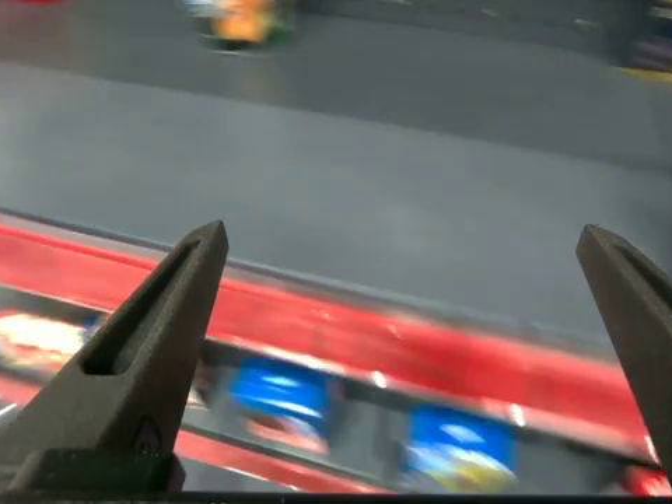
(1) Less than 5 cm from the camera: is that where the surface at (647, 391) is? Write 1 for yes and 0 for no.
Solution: 0
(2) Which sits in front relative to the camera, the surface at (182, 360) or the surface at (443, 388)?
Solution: the surface at (182, 360)
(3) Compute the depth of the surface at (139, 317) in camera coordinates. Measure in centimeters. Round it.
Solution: 9 cm
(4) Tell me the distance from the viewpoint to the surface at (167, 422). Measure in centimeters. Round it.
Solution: 9 cm
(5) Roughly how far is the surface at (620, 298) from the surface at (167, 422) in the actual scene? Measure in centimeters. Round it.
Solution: 10 cm
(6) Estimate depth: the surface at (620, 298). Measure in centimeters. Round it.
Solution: 10 cm
